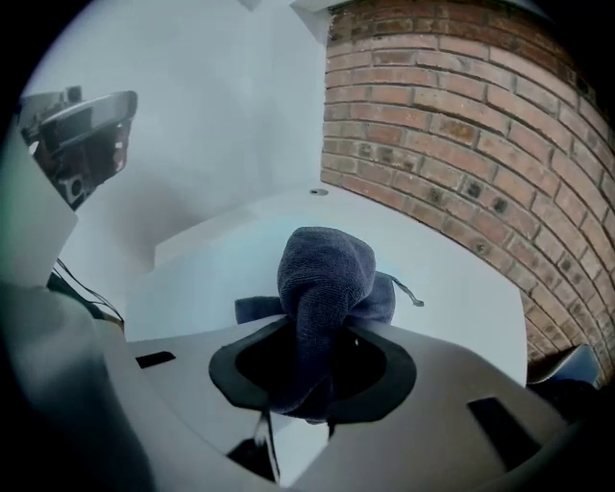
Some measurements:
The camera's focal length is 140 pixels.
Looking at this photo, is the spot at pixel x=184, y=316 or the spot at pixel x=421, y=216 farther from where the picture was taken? The spot at pixel x=421, y=216
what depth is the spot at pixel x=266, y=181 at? 464 millimeters
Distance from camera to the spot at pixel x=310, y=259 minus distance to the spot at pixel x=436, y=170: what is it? -195 millimeters
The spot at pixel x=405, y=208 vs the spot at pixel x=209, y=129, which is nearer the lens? The spot at pixel x=209, y=129
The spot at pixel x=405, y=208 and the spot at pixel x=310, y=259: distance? 437 millimeters
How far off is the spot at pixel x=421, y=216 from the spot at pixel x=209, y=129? 638 millimeters
